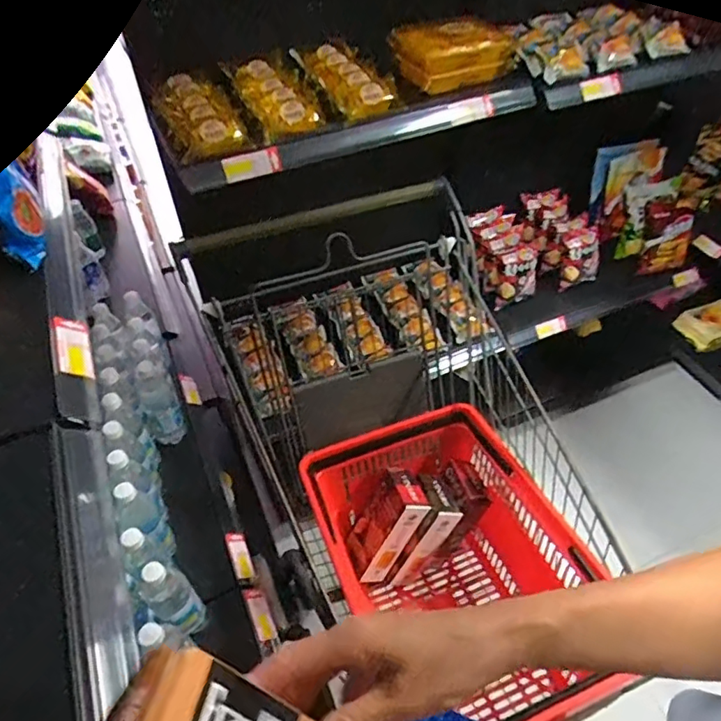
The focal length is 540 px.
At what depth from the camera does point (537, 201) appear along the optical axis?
4.218ft

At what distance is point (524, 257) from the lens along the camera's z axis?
1.30 m

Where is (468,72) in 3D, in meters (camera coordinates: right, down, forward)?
(0.174, -0.464, 0.876)

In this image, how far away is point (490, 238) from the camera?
1.31 meters

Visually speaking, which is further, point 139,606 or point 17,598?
point 139,606

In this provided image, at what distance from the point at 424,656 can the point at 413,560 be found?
66.7cm

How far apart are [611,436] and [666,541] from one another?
1.498 ft

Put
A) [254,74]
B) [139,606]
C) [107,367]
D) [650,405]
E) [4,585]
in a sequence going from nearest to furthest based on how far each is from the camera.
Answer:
[4,585], [139,606], [254,74], [107,367], [650,405]

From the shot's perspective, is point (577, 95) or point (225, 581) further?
point (225, 581)

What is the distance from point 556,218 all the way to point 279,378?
770mm

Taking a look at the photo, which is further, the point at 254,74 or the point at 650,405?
the point at 650,405

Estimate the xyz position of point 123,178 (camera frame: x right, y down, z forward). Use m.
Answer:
(-0.736, -0.563, 1.683)

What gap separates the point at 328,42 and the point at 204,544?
95.5cm

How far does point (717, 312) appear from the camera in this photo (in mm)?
1514

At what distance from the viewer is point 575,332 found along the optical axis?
1.51m

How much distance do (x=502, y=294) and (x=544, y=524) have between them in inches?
27.74

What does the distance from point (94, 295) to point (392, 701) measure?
4.090 feet

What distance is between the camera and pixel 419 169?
1048mm

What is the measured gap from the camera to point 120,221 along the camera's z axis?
154.0 cm

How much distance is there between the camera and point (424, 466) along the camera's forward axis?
952 millimetres

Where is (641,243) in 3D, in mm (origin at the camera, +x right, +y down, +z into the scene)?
(696, -290, 1348)

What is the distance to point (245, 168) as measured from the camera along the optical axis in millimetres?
825

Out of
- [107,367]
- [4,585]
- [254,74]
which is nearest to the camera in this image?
[4,585]
